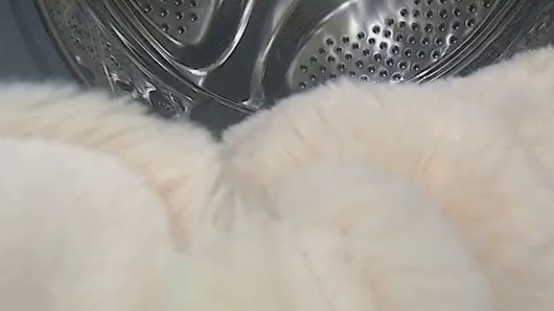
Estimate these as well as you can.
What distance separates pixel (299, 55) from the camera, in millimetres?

It's roughly 674mm from the lens.

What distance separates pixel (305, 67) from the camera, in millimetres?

The camera is 679mm from pixel (305, 67).

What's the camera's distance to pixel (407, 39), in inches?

About 26.6in.

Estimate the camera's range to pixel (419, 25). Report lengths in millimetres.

Around 670mm.

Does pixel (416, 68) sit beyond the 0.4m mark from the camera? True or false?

true

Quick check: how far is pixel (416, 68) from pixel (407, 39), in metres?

Around 0.039m, point to point.

